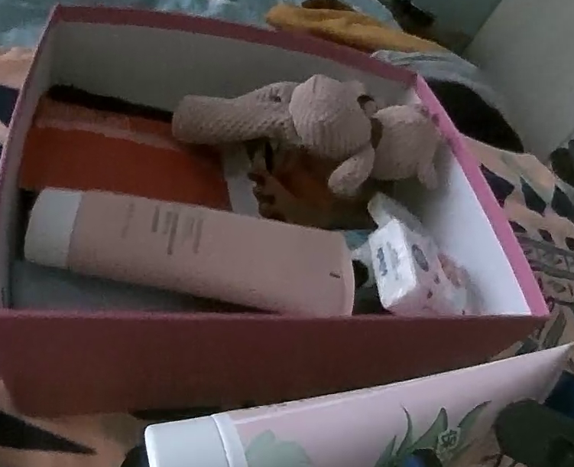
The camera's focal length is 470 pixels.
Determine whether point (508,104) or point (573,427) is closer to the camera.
Should be point (573,427).
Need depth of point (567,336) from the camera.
It's about 42.5 centimeters away.
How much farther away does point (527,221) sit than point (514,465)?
That's about 26.0 centimeters.
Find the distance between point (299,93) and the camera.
It's about 30.1 centimeters away.
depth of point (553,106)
I'd say 175.9 centimeters.
